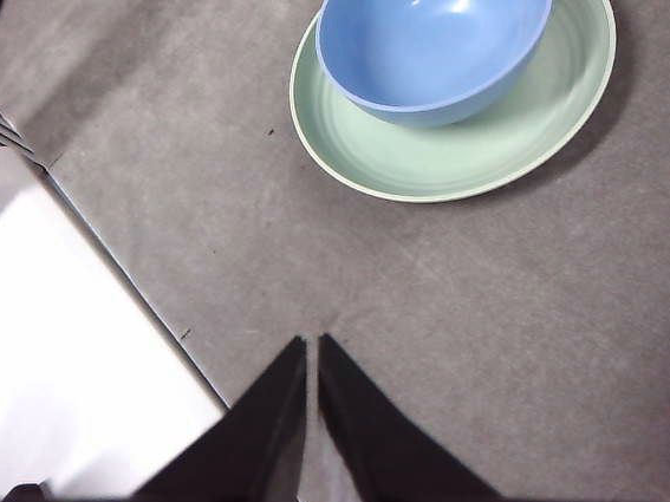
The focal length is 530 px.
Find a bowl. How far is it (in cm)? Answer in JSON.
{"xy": [430, 28], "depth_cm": 36.2}
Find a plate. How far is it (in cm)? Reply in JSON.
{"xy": [459, 161], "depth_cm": 33.0}
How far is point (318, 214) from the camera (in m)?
0.360
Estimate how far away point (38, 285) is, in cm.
42.9
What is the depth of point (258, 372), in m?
0.335
